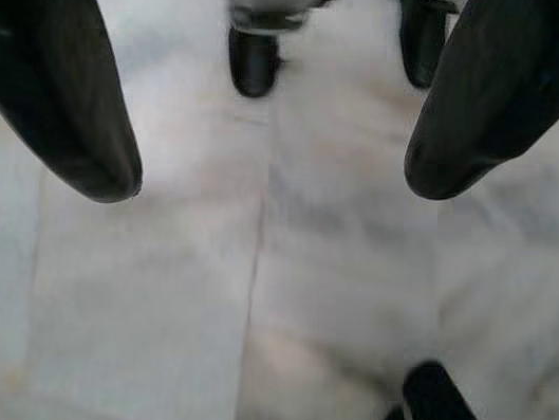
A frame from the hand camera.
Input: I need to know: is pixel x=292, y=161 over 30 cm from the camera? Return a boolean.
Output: True
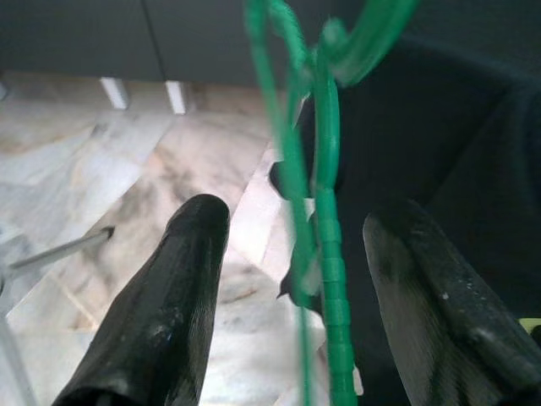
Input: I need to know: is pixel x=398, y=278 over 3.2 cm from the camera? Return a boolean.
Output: True
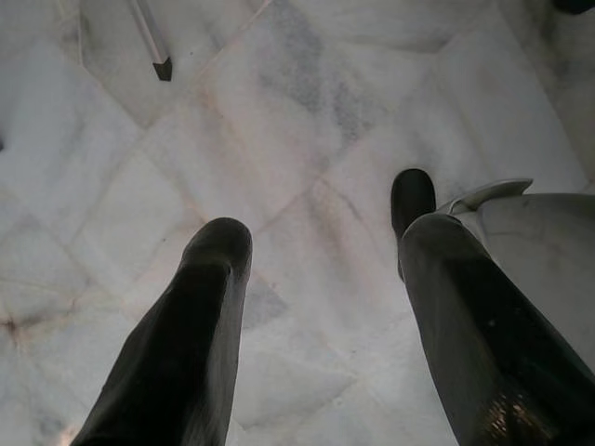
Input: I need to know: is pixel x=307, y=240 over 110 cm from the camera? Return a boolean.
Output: False
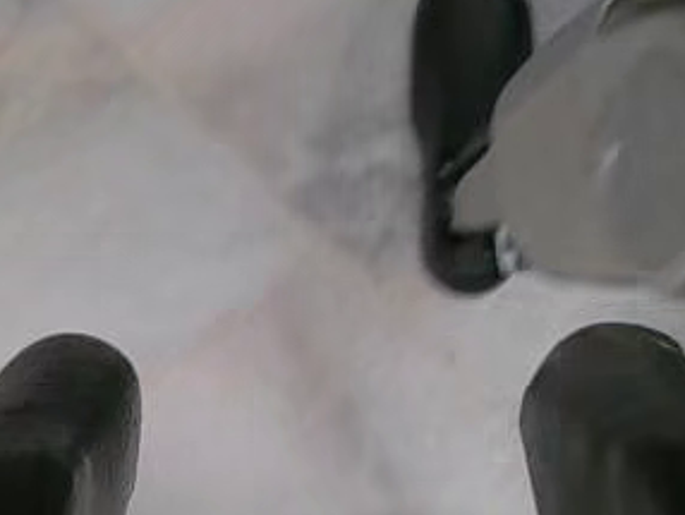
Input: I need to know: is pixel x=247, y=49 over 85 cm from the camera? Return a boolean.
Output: False
